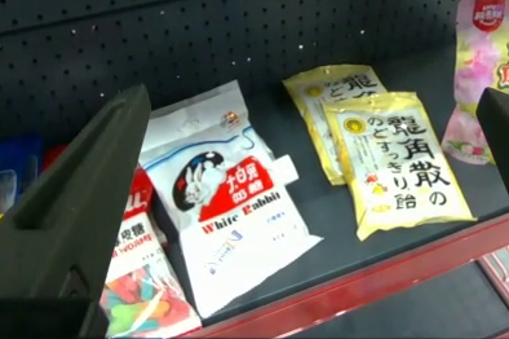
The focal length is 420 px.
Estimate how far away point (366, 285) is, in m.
0.442
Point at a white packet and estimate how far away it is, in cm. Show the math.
Position in the image: (206, 162)
Edge pixels: (172, 220), (273, 165)
Size in the image = sqrt((273 - 172)^2 + (220 - 165)^2) = 115 px
Real size ≈ 12.0 cm
Depth = focal length * real size / size in the image = 420 * 12.0 / 115 = 43.8 cm
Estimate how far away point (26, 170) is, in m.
0.486
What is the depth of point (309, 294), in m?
0.424
